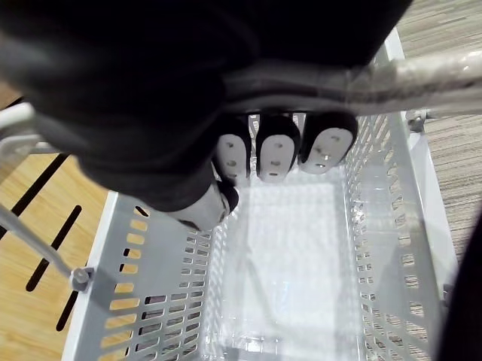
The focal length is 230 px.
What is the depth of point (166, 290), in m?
0.255
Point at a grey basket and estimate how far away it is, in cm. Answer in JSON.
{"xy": [320, 270], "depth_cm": 31.2}
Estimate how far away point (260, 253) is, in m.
0.341
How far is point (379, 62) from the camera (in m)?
0.161
